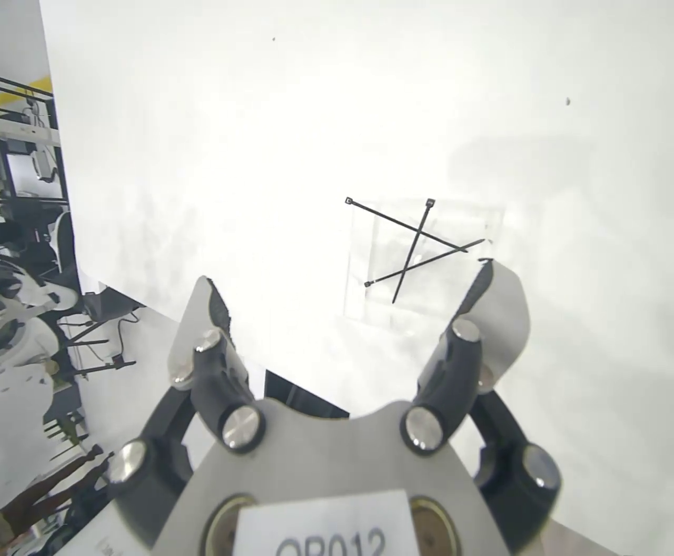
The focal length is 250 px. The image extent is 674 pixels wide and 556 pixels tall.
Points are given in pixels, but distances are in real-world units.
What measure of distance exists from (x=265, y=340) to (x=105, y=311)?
5.925 feet

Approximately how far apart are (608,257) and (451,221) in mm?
91

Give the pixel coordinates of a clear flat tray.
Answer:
[364,306]

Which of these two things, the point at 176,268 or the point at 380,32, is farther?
the point at 176,268

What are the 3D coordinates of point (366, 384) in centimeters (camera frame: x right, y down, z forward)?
(2.6, 11.8, 24.0)

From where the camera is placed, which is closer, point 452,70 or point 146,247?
point 452,70

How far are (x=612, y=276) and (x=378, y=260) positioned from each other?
0.484ft

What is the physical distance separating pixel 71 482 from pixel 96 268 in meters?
5.51

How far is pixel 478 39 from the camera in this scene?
154mm

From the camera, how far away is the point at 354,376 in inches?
9.62

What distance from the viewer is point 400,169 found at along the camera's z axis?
19.1 cm

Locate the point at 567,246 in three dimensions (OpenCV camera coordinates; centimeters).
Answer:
(14.5, -1.3, 15.2)

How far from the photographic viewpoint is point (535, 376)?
172 millimetres

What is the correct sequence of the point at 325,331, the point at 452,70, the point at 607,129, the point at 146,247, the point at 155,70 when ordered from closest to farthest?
1. the point at 607,129
2. the point at 452,70
3. the point at 325,331
4. the point at 155,70
5. the point at 146,247

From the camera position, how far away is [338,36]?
0.639ft

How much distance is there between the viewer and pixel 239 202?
0.921 ft

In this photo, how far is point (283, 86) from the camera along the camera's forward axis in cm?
22.7

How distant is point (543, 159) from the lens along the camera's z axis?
0.491ft
